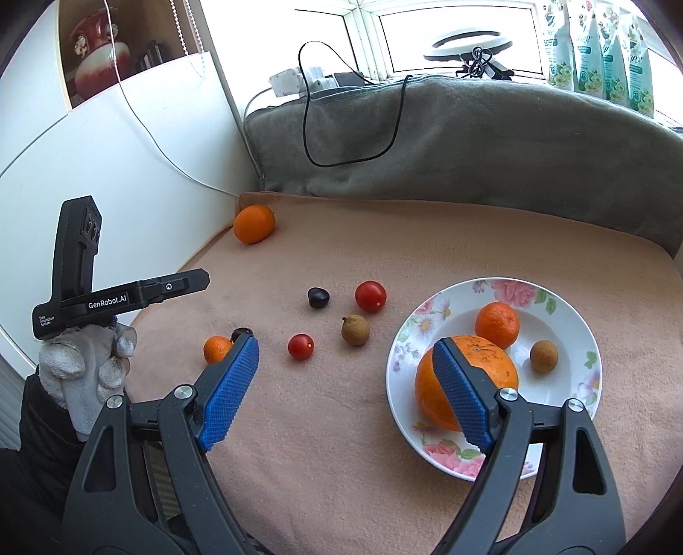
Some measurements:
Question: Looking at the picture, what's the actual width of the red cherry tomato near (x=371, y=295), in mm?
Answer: 32 mm

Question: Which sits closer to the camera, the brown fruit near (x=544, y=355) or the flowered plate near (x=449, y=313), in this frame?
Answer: the brown fruit

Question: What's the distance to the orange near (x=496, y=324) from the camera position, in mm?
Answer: 180 mm

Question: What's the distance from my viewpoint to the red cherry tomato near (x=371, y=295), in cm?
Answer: 26.1 cm

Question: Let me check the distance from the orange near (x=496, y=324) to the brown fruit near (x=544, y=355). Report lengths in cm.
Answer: 5.2 cm

